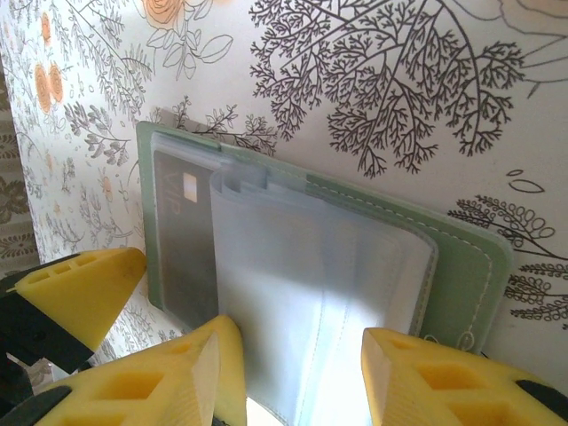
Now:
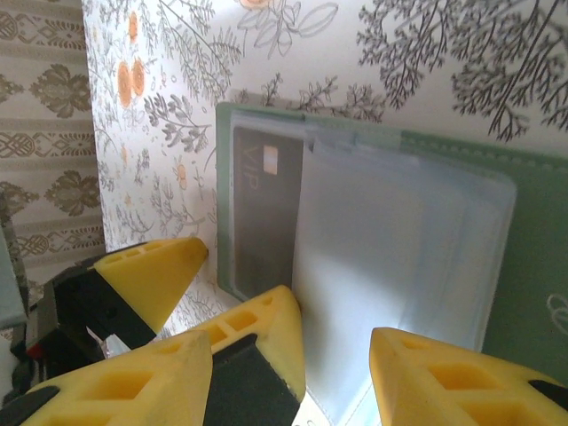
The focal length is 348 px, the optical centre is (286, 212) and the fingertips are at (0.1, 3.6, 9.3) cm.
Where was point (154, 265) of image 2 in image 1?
[89, 280]
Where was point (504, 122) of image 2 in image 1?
[368, 161]
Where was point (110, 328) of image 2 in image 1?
[38, 352]
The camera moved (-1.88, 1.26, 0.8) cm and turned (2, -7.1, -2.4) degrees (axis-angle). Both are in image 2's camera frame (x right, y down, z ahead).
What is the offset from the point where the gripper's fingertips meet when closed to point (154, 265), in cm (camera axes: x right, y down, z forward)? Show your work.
Match in image 1: (89, 280)
Lens distortion: too large to triangulate
Depth ≈ 20.7 cm
Right of the camera = (x − centre x) × depth ÷ focal length = (154 − 286) × 20.7 ÷ 348 = -7.9 cm
Down from the camera = (y − centre y) × depth ÷ focal length = (265 − 212) × 20.7 ÷ 348 = 3.2 cm
Offset = (right, down, depth) − fingertips = (-7.9, 3.2, 20.7) − (0.1, 3.6, 9.3) = (-8.0, -0.4, 11.4) cm
If I closed now, would that point be between the fingertips? no
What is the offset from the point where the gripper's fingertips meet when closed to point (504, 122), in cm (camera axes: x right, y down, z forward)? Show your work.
Match in image 1: (368, 161)
Lens distortion: small
Corrected for the turn = (368, 161) rotated by (-2, 7.1, 2.4) degrees = (417, 176)
Disparity in x = 417 − 504 = -87 px
Pixels from centre = 417 − 286 = 131 px
Depth = (focal length × move right − pixels from centre × move ahead) ÷ disparity = (348 × (-1.88) − 131 × 0.8) ÷ (-87) = (-654.24 − 104.8) ÷ (-87) = -759.04 ÷ (-87) = 8.7 cm
Right of the camera = (x − centre x) × depth ÷ focal length = (504 − 286) × 8.7 ÷ 348 = 5.5 cm
Down from the camera = (y − centre y) × depth ÷ focal length = (122 − 212) × 8.7 ÷ 348 = -2.2 cm
Offset = (right, down, depth) − fingertips = (5.5, -2.2, 8.7) − (0.1, 3.6, 9.3) = (5.4, -5.8, -0.6) cm
If I closed now, would that point be between the fingertips? no
